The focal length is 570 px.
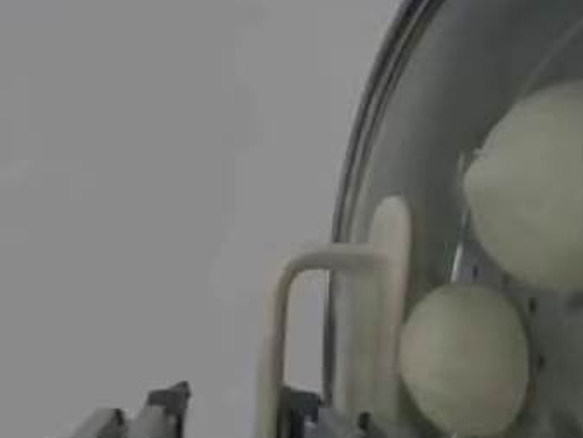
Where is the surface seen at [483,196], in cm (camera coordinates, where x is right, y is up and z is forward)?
(7.3, 0.8, 23.3)

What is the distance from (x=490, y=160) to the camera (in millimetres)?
251

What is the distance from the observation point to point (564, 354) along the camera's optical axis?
0.250m

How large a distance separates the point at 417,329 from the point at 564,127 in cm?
12.8

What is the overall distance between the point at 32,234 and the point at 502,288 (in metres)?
0.379

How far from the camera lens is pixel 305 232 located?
52.4 cm

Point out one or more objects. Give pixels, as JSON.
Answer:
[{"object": "cover", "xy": [428, 128]}]

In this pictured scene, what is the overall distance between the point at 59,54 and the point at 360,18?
273mm

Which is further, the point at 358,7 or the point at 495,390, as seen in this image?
the point at 358,7

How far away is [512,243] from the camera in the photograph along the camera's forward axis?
0.733 feet

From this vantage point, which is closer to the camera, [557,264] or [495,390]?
[557,264]

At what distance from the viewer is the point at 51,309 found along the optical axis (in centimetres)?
47.4

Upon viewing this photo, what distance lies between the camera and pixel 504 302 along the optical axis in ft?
0.946

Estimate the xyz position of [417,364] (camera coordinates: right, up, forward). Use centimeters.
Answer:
(6.2, -7.3, 29.0)

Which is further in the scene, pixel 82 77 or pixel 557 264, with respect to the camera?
pixel 82 77

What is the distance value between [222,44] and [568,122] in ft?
1.211

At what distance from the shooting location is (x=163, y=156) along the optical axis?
0.504 meters

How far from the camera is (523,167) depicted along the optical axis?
8.47 inches
